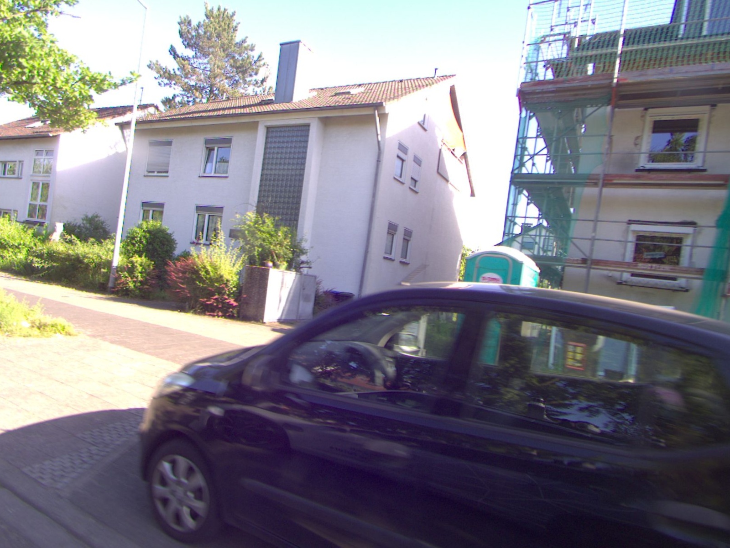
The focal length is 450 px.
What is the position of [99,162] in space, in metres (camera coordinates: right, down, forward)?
(-15.78, -6.35, 26.04)

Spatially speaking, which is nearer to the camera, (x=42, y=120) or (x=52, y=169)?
(x=42, y=120)

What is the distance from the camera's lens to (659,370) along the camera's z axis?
5.22ft

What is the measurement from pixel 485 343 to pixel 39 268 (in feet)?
60.2

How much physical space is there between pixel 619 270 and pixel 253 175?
12436mm

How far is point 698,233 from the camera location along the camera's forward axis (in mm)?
11105

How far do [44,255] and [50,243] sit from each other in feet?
1.73

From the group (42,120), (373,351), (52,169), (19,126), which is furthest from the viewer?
(19,126)

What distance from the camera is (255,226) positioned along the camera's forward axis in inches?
477

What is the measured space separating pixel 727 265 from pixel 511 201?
4672 millimetres

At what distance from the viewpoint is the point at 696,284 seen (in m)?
11.1

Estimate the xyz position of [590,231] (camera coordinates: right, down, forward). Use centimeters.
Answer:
(589, -105, 1217)

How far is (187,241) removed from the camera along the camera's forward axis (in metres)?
19.2

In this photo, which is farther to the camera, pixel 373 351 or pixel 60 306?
pixel 60 306

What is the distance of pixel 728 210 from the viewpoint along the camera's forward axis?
32.6ft

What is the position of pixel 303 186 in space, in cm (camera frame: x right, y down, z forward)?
(-221, -301, 1599)

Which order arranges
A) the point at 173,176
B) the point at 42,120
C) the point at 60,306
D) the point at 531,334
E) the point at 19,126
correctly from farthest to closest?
the point at 19,126 → the point at 173,176 → the point at 60,306 → the point at 42,120 → the point at 531,334

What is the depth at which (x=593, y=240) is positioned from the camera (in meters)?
11.2

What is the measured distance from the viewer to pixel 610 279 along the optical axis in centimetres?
1185

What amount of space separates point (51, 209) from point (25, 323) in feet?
68.9

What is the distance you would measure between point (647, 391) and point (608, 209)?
10.8 m

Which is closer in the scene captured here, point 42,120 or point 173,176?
point 42,120

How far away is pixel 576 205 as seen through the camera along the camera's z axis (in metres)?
12.3
